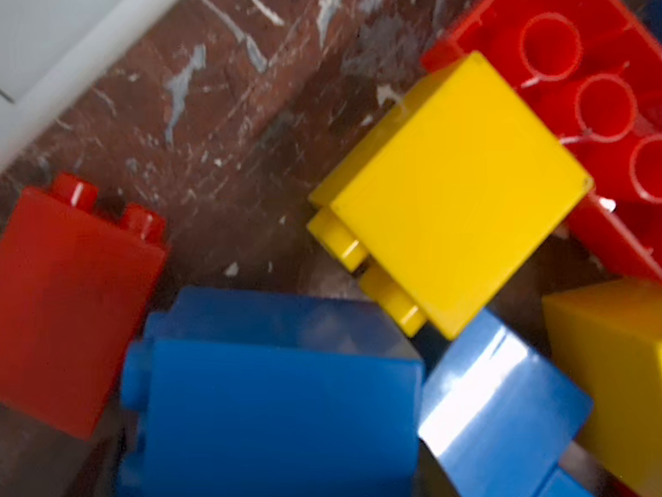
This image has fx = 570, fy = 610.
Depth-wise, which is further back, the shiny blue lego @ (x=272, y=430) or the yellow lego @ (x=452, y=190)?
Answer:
yellow lego
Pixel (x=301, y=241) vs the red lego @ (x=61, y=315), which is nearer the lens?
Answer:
red lego @ (x=61, y=315)
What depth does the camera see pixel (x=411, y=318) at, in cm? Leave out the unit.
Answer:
11.3
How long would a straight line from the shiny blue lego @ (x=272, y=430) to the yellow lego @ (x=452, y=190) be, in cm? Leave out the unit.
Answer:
5.0
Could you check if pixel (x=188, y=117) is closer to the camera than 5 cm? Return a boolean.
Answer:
false
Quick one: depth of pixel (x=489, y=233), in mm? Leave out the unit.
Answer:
110
